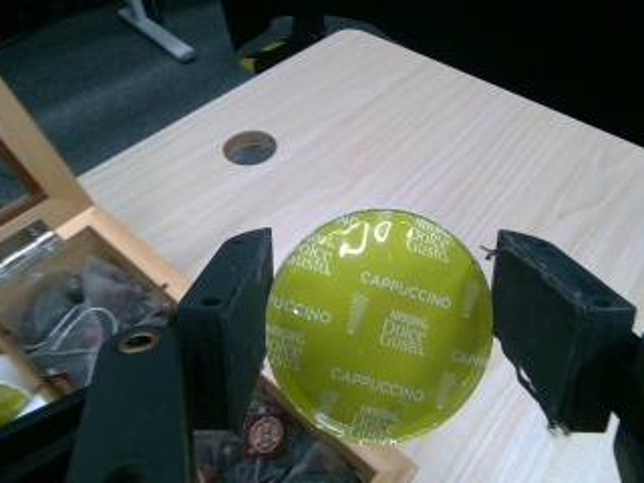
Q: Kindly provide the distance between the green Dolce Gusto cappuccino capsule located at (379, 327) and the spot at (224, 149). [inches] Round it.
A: 14 in
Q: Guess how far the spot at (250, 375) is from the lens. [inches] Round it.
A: 3 in
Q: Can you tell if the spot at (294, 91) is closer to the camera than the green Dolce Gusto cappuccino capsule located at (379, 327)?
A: no
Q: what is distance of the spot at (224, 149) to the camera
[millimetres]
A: 419 mm
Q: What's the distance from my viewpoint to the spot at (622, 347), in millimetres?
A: 67 mm
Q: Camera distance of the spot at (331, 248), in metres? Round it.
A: 0.09 m
